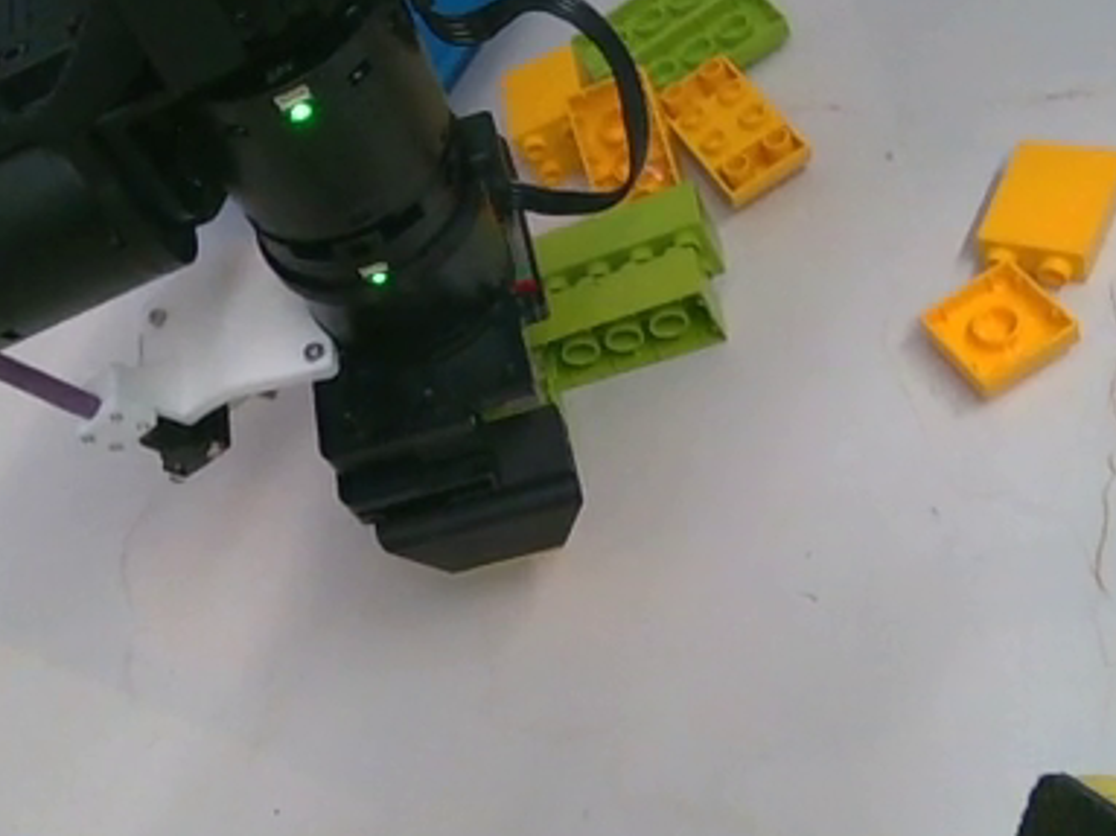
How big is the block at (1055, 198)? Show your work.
Physical span ≈ 4.2 cm
Edges: (1028, 269), (1076, 147)
Span in pixels = √((1076 - 1028)² + (269 - 147)²) = 131 px
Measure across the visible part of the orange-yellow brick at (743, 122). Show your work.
Physical span ≈ 3.1 cm
Edges: (698, 156), (768, 104)
Span in pixels = √((768 - 698)² + (156 - 104)²) = 87 px
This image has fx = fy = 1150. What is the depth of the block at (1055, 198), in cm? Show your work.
Distance = focal length · physical span / span in pixels = 1150 · 4.2 / 131 = 36.9 cm
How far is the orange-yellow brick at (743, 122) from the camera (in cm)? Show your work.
Distance = focal length · physical span / span in pixels = 1150 · 3.1 / 87 = 41.0 cm
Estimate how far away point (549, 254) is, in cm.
41.2
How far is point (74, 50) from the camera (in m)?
0.216
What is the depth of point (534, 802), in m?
0.346
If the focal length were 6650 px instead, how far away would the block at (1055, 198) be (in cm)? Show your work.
Distance = focal length · physical span / span in pixels = 6650 · 4.2 / 131 = 213.2 cm
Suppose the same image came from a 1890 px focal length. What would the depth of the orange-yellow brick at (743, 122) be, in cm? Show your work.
Distance = focal length · physical span / span in pixels = 1890 · 3.1 / 87 = 67.3 cm
